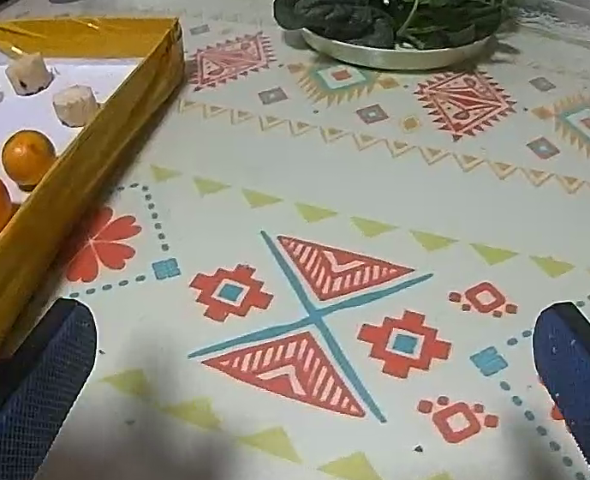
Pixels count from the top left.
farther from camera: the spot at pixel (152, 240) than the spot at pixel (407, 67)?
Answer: no
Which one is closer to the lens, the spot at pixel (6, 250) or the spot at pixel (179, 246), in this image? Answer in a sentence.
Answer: In the depth comparison of the spot at pixel (6, 250) and the spot at pixel (179, 246), the closer one is the spot at pixel (6, 250).
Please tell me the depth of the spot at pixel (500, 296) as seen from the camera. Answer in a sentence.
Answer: The range from the camera to the spot at pixel (500, 296) is 0.219 metres.
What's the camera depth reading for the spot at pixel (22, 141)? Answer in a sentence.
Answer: The depth at the spot at pixel (22, 141) is 0.263 metres.
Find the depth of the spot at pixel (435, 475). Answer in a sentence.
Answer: From the lens, the spot at pixel (435, 475) is about 0.166 metres away.
